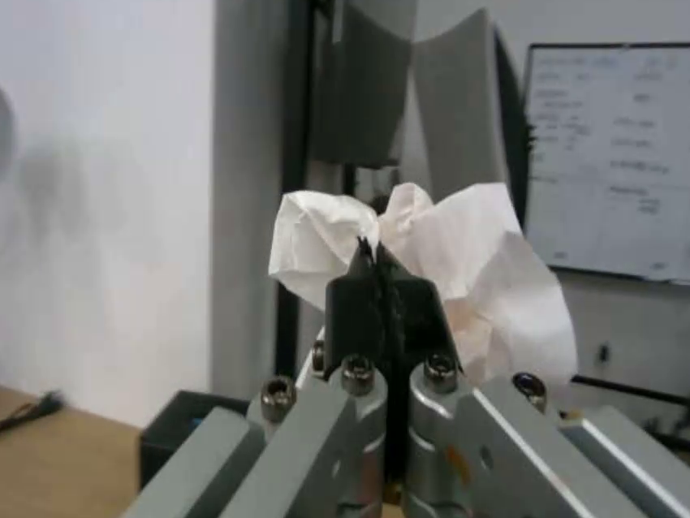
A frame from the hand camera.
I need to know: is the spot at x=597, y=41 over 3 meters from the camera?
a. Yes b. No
b
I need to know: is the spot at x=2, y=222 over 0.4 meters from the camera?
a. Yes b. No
a
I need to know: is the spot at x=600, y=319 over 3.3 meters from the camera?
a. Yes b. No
b
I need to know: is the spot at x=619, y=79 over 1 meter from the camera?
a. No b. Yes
b
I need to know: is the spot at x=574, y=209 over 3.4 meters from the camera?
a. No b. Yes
a
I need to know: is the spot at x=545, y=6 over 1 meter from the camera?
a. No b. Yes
b
